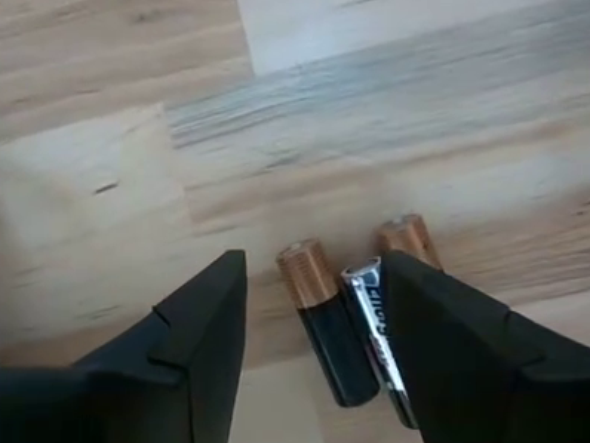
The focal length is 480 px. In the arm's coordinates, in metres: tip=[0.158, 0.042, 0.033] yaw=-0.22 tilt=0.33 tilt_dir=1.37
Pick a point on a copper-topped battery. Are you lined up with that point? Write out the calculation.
Copper-topped battery: at (402, 233)
Going straight down, the gripper lands at: (304, 258)
Gap right in the image ~ 0.026 m
Gap up in the image ~ 0.007 m
Image right, in the arm's axes = (cos(yaw), sin(yaw)) = (cos(-0.22), sin(-0.22)) = (0.976, -0.218)
Image up, in the arm's axes = (-sin(yaw), cos(yaw)) = (0.218, 0.976)
Move = gap right * image right + gap up * image up = 0.026 * (0.976, -0.218) + 0.007 * (0.218, 0.976) = (0.027, 0.001) m
New position = tip + move = (0.158, 0.042) + (0.027, 0.001) = (0.185, 0.043) m
Length of the move = sqrt(0.027**2 + 0.001**2) = 0.027 m
Lined up (within 0.02 m)? 0.027 >= 0.02, so no
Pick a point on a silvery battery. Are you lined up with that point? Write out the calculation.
Silvery battery: at (359, 276)
Going straight down, the gripper lands at: (304, 258)
Gap right in the image ~ 0.015 m
Gap up in the image ~ -0.005 m
Image right, in the arm's axes = (cos(yaw), sin(yaw)) = (cos(-0.22), sin(-0.22)) = (0.976, -0.218)
Image up, in the arm's axes = (-sin(yaw), cos(yaw)) = (0.218, 0.976)
Move = gap right * image right + gap up * image up = 0.015 * (0.976, -0.218) + (-0.005) * (0.218, 0.976) = (0.014, -0.008) m
New position = tip + move = (0.158, 0.042) + (0.014, -0.008) = (0.172, 0.034) m
Length of the move = sqrt(0.014**2 + (-0.008)**2) = 0.016 m
Lined up (within 0.02 m)? 0.016 < 0.02, so yes
